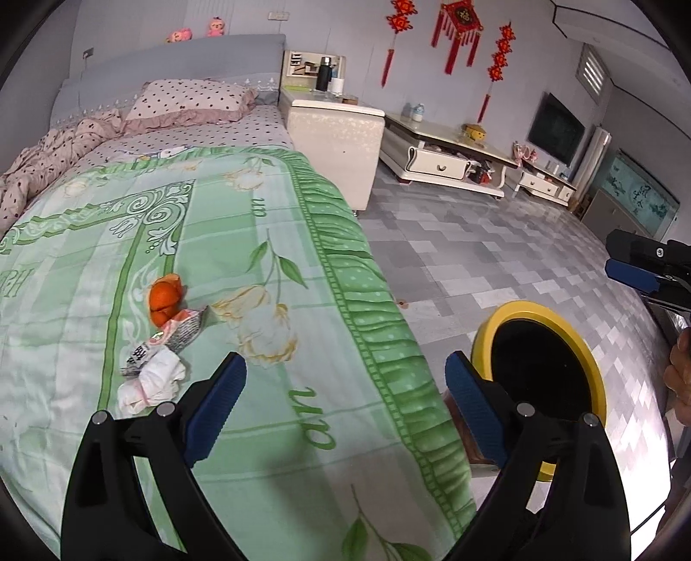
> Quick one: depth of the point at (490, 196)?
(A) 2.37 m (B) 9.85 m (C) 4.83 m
A
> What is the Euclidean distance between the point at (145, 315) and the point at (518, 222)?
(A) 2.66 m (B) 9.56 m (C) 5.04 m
A
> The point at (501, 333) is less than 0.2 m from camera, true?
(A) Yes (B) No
B
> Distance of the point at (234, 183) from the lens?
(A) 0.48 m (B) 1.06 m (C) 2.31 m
A
